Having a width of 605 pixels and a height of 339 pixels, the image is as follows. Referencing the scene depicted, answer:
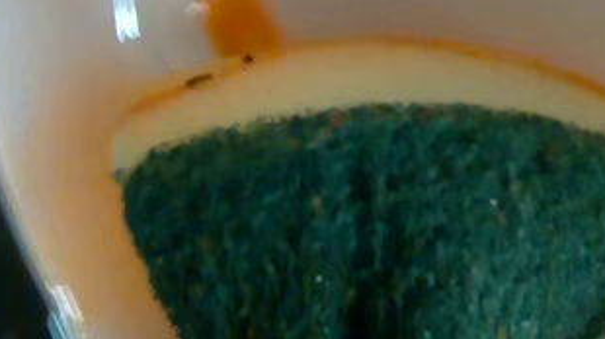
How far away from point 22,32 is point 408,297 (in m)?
0.066

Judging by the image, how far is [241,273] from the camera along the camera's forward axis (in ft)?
0.180

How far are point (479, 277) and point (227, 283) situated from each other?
2.2 cm

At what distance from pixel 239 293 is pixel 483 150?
24 mm

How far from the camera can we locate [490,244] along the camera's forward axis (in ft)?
0.176

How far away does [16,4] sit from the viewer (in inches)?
3.55

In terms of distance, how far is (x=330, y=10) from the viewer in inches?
3.33

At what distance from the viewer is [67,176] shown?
0.321ft

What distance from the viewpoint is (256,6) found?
3.38 inches

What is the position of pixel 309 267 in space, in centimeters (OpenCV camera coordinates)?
(0.1, 0.8, 5.4)

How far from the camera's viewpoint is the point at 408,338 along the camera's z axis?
5.5 centimetres

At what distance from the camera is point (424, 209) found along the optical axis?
0.171 feet

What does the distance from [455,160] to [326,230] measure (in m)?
0.012

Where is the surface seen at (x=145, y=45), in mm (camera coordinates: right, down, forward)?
(-21, -17, 90)

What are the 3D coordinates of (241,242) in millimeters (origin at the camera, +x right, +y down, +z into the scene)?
(-5, 6, 54)

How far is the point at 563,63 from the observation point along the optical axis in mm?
79
